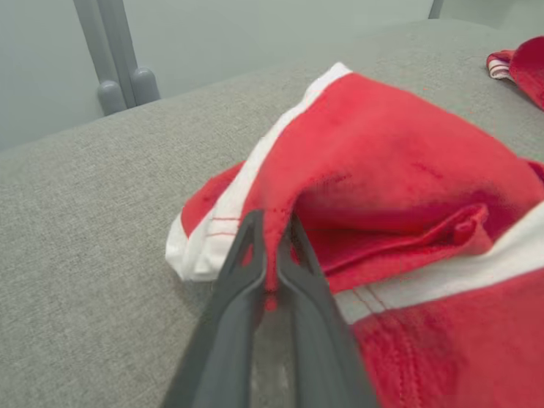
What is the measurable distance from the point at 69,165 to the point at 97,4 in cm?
37.0

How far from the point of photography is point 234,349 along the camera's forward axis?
0.07 m

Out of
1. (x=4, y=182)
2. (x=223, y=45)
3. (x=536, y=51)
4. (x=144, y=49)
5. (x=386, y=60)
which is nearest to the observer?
(x=4, y=182)

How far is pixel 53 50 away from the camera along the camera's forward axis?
0.47m

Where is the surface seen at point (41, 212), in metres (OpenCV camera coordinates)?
(-0.129, 0.005, 0.195)

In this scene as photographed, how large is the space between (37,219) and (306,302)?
0.596ft

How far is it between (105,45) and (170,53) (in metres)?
0.11

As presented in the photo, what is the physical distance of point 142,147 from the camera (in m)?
0.24

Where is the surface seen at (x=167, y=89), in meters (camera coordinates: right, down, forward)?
(-0.184, -0.202, 0.623)

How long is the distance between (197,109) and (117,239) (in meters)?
0.14

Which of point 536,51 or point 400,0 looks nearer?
point 536,51

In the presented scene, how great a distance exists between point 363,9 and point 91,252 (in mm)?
889

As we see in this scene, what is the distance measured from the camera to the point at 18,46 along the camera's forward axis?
1.443 ft

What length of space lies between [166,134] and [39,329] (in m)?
0.15

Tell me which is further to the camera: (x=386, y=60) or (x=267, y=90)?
(x=386, y=60)

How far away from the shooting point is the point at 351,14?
833mm

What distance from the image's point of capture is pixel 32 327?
148 millimetres

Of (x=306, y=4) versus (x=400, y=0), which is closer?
(x=306, y=4)

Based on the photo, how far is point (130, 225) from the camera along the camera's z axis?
0.625ft

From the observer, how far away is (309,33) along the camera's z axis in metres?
0.78

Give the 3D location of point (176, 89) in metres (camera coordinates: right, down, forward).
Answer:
(-0.171, -0.205, 0.634)

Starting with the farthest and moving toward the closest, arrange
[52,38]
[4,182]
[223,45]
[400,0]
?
[400,0] → [223,45] → [52,38] → [4,182]

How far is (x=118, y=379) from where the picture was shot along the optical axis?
0.447 feet
